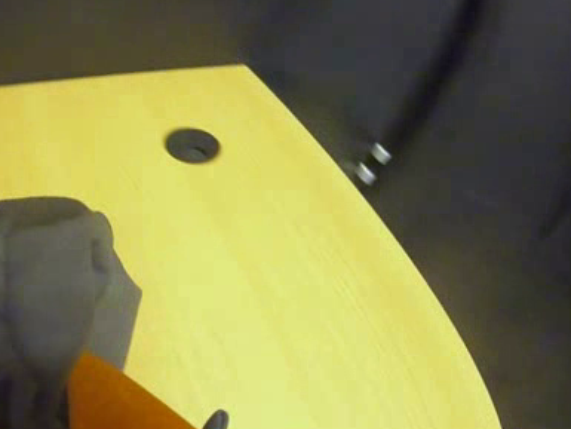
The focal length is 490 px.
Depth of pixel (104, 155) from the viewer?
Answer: About 15.9 inches
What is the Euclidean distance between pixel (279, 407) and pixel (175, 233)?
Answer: About 6.9 inches
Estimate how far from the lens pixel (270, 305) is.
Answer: About 14.2 inches
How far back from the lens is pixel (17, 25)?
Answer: About 13.9 inches
